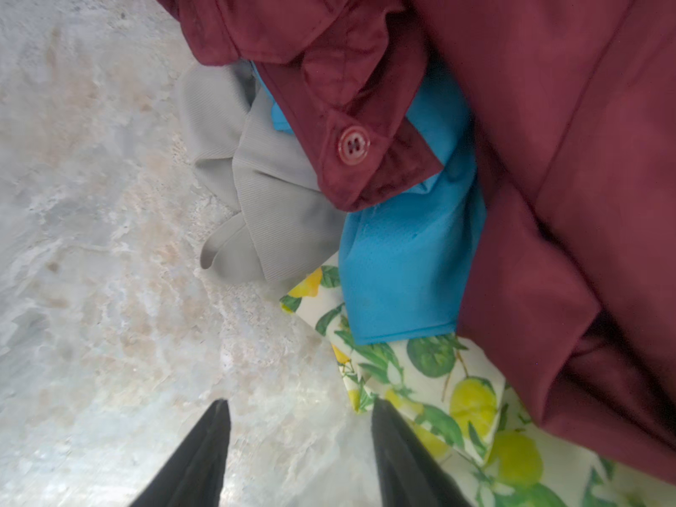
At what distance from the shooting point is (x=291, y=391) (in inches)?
6.70

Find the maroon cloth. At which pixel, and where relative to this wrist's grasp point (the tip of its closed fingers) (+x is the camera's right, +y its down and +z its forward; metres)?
[575,175], offset (0.077, -0.070, -0.008)

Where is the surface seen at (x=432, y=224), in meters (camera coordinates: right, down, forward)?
(0.035, -0.011, 0.115)

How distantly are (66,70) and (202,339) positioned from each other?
0.509ft

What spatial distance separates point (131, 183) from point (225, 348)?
0.333 feet

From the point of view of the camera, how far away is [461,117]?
0.116m

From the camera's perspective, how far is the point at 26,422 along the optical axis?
119 millimetres

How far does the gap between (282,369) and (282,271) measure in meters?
0.057

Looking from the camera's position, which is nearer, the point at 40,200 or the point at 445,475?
the point at 445,475

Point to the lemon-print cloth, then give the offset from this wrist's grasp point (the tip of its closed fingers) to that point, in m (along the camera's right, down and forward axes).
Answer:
(465, 395), offset (0.063, 0.003, 0.027)

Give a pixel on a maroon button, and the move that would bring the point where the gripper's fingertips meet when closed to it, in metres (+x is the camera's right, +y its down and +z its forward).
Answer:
(353, 146), offset (0.018, -0.083, 0.001)

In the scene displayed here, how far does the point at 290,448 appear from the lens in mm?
168

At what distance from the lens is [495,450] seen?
13.6 centimetres

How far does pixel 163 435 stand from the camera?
14.2cm

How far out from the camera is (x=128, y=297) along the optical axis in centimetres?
13.9

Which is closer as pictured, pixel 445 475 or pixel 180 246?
pixel 445 475

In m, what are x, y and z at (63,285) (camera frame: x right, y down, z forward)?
(-0.140, 0.015, 0.128)

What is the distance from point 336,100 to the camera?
10.2 cm

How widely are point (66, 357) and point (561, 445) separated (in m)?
0.225

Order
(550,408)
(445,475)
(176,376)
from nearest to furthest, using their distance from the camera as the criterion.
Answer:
(445,475)
(550,408)
(176,376)
